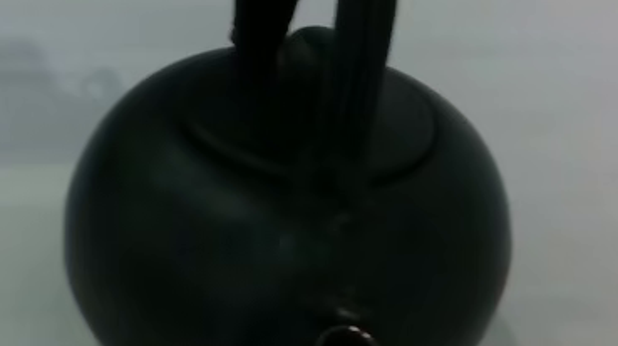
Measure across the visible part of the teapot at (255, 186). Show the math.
Actual size ≈ 12.0 cm
Edges: (66, 251), (462, 117)
Size in pixels = √((462 - 66)² + (251 - 117)²) = 418 px
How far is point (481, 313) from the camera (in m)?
0.28
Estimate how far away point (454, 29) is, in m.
0.54
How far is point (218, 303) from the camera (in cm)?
25.8
